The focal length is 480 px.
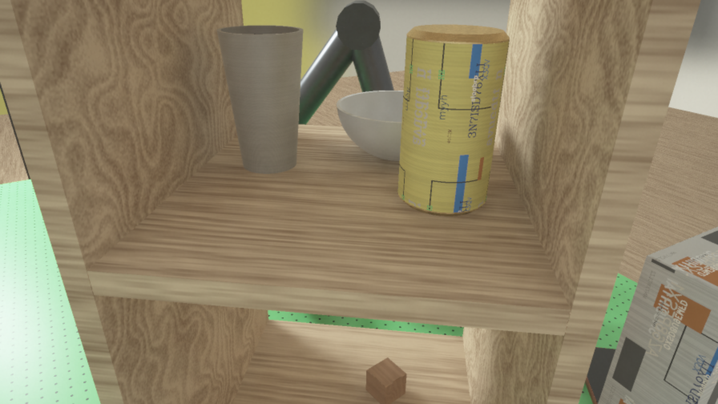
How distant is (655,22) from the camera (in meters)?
0.183

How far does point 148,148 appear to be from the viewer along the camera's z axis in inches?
12.81

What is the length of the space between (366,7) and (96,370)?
571 millimetres

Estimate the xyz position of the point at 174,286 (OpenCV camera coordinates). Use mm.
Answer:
(-104, 47, 267)

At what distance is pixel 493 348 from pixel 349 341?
23.8 centimetres

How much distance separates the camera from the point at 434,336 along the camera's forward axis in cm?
63.2

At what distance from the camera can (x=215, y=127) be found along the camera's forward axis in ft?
1.432

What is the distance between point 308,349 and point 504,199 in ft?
1.169

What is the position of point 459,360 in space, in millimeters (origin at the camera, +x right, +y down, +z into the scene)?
(126, 198, 594)

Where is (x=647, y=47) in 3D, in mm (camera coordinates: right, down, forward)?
(114, -61, 187)

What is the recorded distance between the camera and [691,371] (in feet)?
0.913

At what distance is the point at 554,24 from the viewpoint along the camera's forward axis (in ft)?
0.997

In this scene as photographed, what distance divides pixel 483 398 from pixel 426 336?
0.174 metres

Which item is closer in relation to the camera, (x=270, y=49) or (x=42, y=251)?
(x=270, y=49)

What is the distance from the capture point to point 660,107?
0.643 feet

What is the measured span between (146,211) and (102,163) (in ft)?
0.190

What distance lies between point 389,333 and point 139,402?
0.360m

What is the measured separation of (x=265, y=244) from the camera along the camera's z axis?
29.8 centimetres

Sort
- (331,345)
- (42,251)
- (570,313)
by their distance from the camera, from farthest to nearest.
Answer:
(42,251) > (331,345) > (570,313)

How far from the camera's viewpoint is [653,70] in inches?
7.49

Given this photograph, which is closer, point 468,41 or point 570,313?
point 570,313

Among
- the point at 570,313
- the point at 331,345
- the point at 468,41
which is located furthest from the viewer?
the point at 331,345

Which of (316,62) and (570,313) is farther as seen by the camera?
(316,62)
